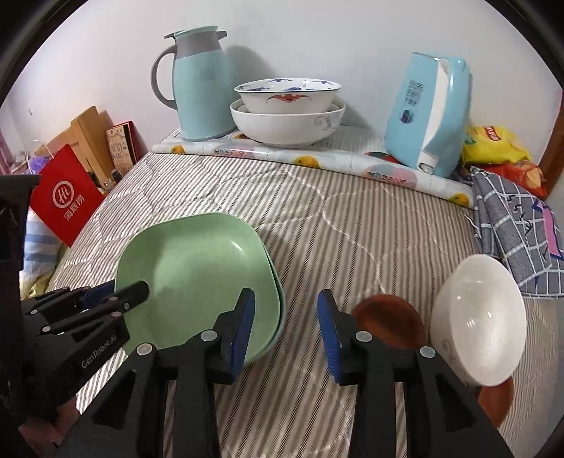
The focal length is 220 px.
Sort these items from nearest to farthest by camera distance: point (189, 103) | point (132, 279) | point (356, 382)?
point (356, 382) < point (132, 279) < point (189, 103)

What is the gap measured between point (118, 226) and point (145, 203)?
58 mm

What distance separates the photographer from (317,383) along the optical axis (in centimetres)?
15.0

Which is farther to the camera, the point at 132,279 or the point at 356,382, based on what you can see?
the point at 132,279

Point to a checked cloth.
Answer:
(511, 226)

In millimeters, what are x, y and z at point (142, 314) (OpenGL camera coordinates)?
(-123, -63, -147)

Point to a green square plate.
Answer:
[197,278]

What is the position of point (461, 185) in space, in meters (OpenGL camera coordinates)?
(0.273, 0.086, -0.249)

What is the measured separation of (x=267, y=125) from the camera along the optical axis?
0.894ft

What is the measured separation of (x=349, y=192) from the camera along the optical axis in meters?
0.279

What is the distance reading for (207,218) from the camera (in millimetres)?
200

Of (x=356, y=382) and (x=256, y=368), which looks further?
(x=256, y=368)

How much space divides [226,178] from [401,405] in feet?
1.155

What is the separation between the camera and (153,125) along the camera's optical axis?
52.9 cm

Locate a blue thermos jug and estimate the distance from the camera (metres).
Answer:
[201,85], 0.295 metres

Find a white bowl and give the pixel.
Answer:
[479, 317]

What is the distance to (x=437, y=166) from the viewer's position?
0.264 metres

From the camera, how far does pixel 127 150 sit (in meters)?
0.564

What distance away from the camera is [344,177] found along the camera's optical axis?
0.974 ft

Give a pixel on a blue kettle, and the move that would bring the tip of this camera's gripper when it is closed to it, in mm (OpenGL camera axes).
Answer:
(430, 113), offset (203, 217, -88)

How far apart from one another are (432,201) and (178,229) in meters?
0.337

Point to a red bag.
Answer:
(67, 197)

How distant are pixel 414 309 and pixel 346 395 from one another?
91 mm
